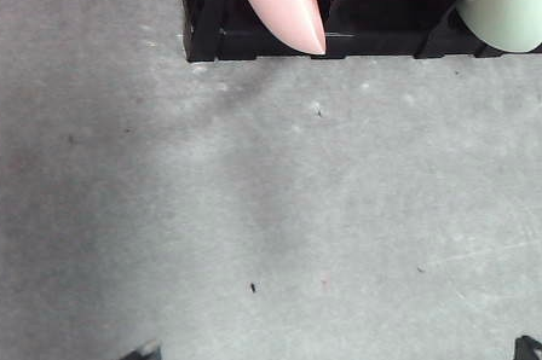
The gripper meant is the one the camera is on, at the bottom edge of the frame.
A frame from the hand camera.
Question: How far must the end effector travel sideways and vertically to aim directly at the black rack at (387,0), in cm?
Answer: 3.3 centimeters right, then 8.3 centimeters up.

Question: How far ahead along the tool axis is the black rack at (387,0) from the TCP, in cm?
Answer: 32.0 centimeters.

